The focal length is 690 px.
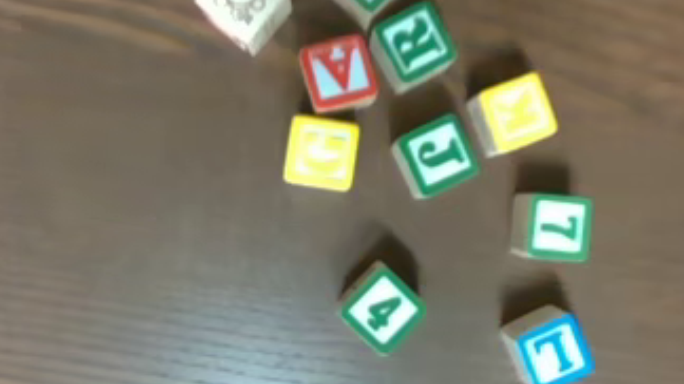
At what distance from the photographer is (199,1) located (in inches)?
12.17

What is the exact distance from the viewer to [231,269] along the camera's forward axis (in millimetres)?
338

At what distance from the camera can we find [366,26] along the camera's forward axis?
0.334 metres

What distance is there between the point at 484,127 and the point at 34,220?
0.213 m

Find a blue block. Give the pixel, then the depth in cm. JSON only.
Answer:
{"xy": [552, 353], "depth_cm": 30.9}

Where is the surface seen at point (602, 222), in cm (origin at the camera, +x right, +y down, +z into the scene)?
(13.5, 1.6, 34.0)

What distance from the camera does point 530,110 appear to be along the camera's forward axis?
1.016 feet

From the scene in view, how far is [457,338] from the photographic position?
33.9cm

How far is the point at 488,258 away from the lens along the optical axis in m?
0.339

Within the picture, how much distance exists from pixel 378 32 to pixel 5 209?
19.0 centimetres

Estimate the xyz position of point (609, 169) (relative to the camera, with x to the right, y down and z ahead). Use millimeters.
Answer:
(138, -12, 341)

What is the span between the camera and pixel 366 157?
1.113 feet

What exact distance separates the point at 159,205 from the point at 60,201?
0.044 m

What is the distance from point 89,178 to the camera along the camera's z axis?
0.337m

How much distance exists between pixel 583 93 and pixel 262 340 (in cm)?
20.2
